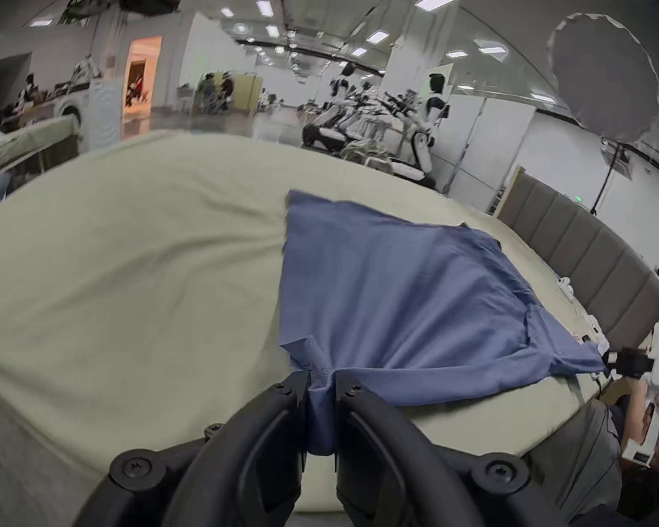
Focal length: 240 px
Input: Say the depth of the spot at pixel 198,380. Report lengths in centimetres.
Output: That's 14.9 centimetres.
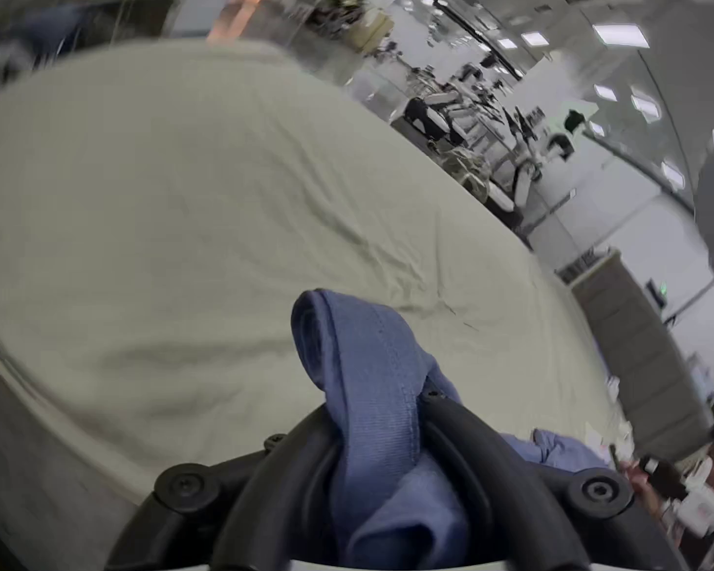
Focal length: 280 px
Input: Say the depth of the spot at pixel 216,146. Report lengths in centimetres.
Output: That's 38.7 centimetres.
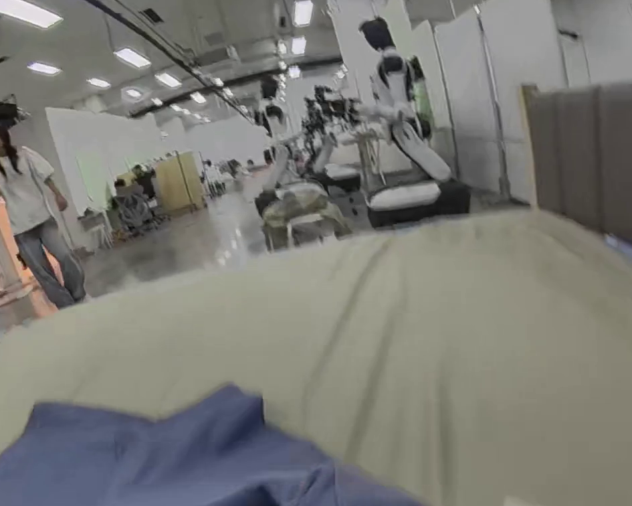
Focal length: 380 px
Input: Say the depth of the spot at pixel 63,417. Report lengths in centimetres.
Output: That's 40.1 centimetres.
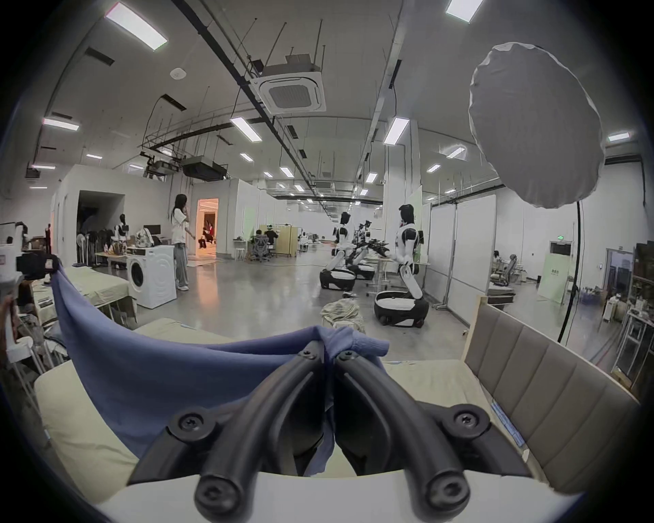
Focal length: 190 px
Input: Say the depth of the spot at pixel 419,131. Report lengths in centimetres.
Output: That's 542.3 centimetres.
